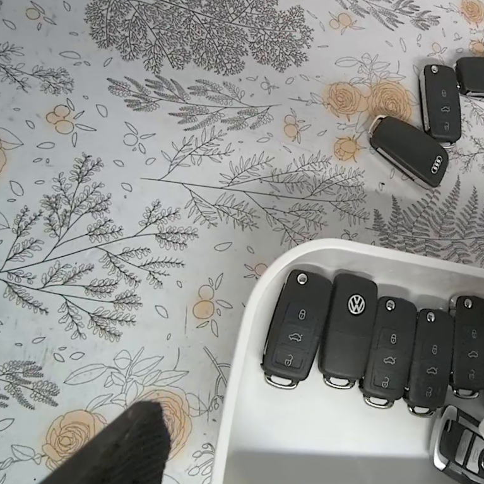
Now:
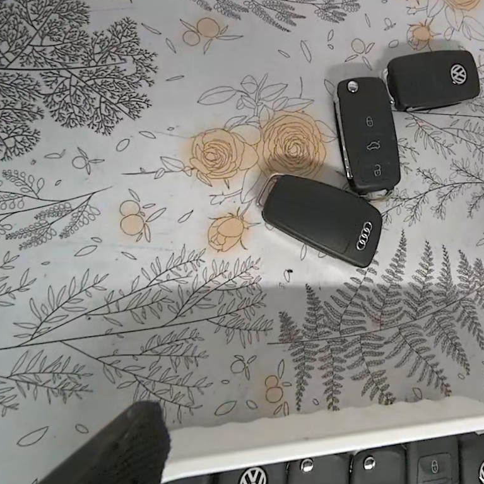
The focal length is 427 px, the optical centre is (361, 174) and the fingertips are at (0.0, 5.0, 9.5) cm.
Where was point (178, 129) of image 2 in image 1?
[322, 78]
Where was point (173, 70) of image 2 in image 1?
[322, 41]
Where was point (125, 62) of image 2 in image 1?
[296, 31]
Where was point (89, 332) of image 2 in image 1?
[260, 190]
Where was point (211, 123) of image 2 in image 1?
[342, 78]
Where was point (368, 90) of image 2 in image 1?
[444, 73]
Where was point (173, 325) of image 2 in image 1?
[308, 200]
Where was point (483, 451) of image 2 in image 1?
out of view
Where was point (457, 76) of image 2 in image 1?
out of view
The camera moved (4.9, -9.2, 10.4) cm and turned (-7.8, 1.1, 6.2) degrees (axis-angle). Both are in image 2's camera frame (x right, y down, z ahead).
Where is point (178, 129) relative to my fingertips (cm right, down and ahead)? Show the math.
Same point in image 1: (322, 78)
Lens distortion: small
With the camera's turn undone = (322, 78) rotated by (7.8, -1.1, -6.2) degrees = (298, 20)
Parallax in x = 298 - 178 = 120 px
Pixels from centre = 298 - 361 = -63 px
Depth = (focal length * move right - pixels from centre * move ahead) / parallax = (427 * 4.9 - (-63) * 10.4) / 120 = (2092.3 - (-655.2)) / 120 = 2747.5 / 120 = 22.9 cm
Right of the camera = (x - centre x) * depth / focal length = (178 - 361) * 22.9 / 427 = -9.8 cm
Down from the camera = (y - centre y) * depth / focal length = (129 - 174) * 22.9 / 427 = -2.4 cm
From the fingertips = (right, down, depth) - fingertips = (-9.8, -2.4, 22.9) - (0.0, 5.0, 9.5) = (-9.8, -7.4, 13.4) cm
Between the fingers? no
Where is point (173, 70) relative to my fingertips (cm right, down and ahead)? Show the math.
Same point in image 1: (322, 41)
Lens distortion: small
With the camera's turn undone = (322, 41) rotated by (7.8, -1.1, -6.2) degrees = (293, -20)
Parallax in x = 293 - 173 = 120 px
Pixels from centre = 293 - 361 = -68 px
Depth = (focal length * move right - pixels from centre * move ahead) / parallax = (427 * 4.9 - (-68) * 10.4) / 120 = (2092.3 - (-707.2)) / 120 = 2799.5 / 120 = 23.3 cm
Right of the camera: about -10.3 cm
Down from the camera: about -5.3 cm
From the fingertips = (right, down, depth) - fingertips = (-10.3, -5.3, 23.3) - (0.0, 5.0, 9.5) = (-10.3, -10.3, 13.8) cm
Between the fingers? no
